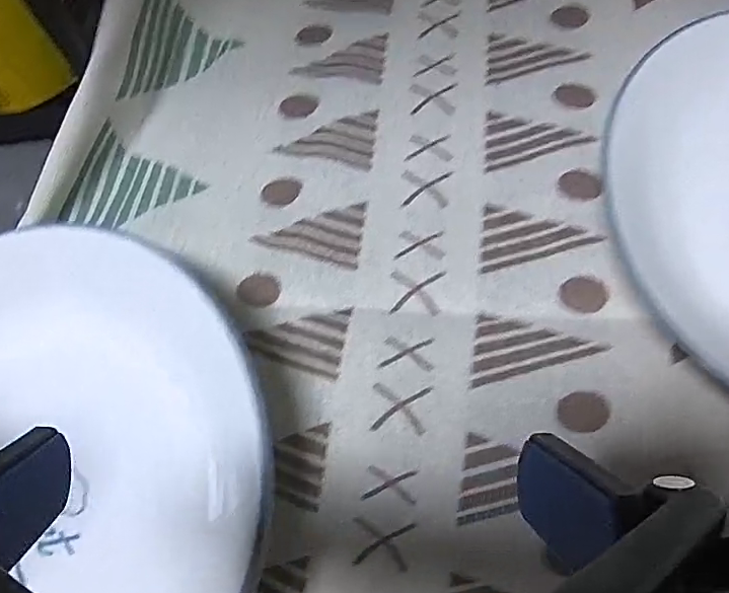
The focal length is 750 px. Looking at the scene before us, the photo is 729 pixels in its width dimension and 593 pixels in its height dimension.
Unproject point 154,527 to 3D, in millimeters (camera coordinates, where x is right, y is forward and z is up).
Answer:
(-70, 244, -80)

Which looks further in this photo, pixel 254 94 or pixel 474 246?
pixel 254 94

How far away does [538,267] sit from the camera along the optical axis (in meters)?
0.27

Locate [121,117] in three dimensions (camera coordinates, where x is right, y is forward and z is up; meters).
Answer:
(-0.110, 0.325, 0.082)

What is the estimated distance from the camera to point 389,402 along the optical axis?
25.3cm

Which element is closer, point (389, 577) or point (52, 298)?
point (389, 577)

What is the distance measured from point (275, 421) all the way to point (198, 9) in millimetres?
215

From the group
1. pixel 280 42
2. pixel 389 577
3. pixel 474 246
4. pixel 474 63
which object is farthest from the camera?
pixel 280 42

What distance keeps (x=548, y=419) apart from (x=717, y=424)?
0.06 m

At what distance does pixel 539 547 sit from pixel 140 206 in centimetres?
21.3

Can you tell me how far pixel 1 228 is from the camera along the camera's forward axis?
0.34 meters

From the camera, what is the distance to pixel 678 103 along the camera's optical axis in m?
0.26

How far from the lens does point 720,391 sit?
0.760 feet

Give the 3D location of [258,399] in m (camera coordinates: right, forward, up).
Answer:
(-0.031, 0.220, -0.031)

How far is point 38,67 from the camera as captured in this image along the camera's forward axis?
315 mm

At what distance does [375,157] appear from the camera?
0.993 ft

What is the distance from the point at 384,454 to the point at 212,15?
0.779 feet

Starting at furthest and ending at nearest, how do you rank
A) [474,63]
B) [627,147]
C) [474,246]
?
[474,63], [474,246], [627,147]

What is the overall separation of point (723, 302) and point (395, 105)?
156 mm

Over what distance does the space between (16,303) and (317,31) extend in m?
0.19

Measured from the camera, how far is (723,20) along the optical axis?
0.26m

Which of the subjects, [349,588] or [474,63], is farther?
[474,63]

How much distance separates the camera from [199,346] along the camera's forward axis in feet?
0.79
